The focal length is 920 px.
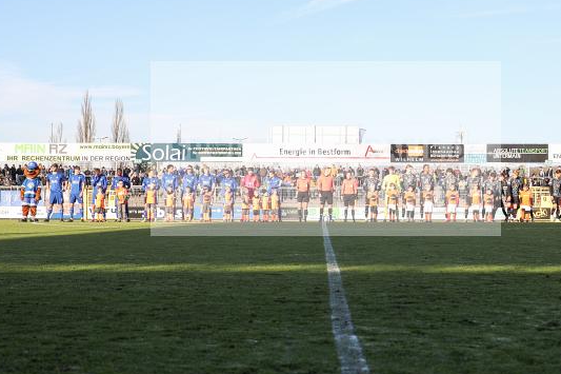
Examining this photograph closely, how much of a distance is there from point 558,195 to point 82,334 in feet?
101

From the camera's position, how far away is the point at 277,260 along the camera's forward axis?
47.3 ft

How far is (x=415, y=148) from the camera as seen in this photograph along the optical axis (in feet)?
176

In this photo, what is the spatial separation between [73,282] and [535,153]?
45.1m

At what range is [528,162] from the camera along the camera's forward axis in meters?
52.5

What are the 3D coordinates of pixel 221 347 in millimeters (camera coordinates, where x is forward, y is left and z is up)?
(6447, 407, -1109)

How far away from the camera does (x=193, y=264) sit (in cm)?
1368

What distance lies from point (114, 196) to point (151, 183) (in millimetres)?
1910

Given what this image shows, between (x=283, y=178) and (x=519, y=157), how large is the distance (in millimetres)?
19473

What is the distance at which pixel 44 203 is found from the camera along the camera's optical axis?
123 feet

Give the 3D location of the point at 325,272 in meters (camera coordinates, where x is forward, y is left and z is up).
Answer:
(12.30, -0.61, -1.14)

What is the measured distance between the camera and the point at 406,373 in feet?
18.0

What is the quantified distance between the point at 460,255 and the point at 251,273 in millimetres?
4978

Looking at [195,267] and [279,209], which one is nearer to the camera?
[195,267]

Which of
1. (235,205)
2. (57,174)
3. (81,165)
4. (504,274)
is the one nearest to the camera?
(504,274)

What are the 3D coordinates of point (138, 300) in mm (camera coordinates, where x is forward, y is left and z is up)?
(9158, 1394, -1115)

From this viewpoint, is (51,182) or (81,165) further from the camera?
(81,165)

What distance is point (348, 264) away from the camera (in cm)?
1358

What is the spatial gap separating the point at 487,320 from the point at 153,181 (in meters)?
29.6

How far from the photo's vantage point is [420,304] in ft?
28.6

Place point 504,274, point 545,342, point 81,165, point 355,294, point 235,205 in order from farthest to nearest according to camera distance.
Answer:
point 81,165, point 235,205, point 504,274, point 355,294, point 545,342

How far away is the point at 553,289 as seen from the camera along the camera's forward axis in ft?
33.4
